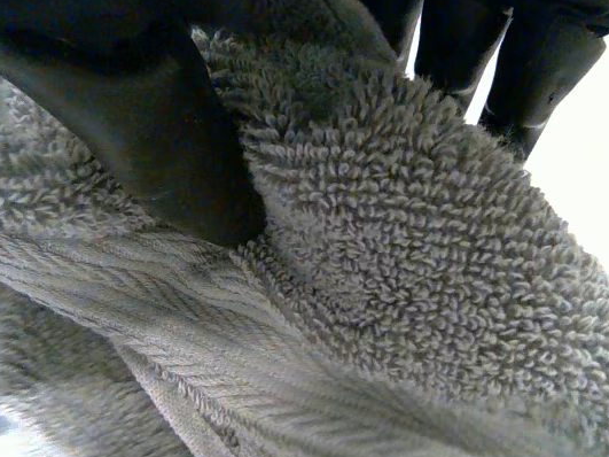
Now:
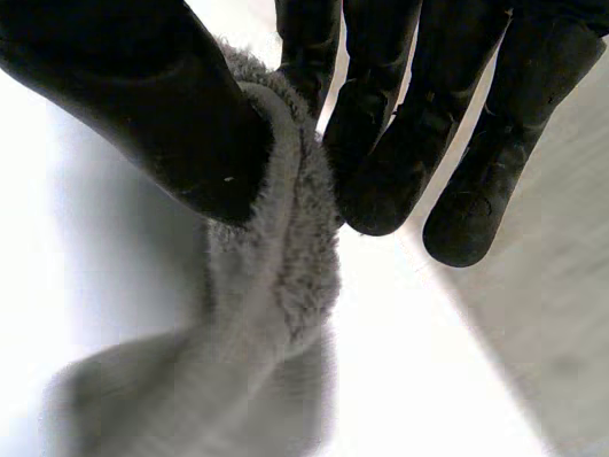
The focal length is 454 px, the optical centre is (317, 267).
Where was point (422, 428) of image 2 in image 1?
out of view
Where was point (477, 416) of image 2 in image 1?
out of view
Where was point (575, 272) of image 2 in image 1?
out of view
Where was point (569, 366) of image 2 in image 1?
out of view
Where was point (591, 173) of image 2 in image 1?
out of view
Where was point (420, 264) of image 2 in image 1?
out of view
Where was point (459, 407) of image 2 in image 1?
out of view
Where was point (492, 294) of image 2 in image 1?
out of view
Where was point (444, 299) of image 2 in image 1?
out of view
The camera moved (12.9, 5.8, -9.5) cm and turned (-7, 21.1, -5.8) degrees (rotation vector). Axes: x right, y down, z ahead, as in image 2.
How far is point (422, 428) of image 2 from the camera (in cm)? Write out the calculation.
Match in image 1: out of view, so can't triangulate
Depth ≈ 42.8 cm
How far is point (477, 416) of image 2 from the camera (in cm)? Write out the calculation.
Match in image 1: out of view, so can't triangulate
Depth ≈ 48.7 cm
